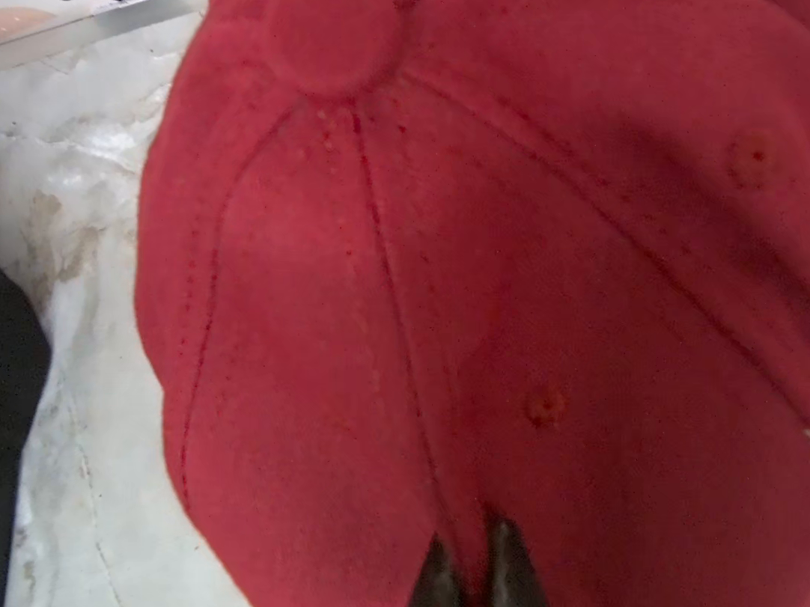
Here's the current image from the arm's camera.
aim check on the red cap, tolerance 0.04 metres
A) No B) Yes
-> A) No
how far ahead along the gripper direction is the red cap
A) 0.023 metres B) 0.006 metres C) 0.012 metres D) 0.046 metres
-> A) 0.023 metres
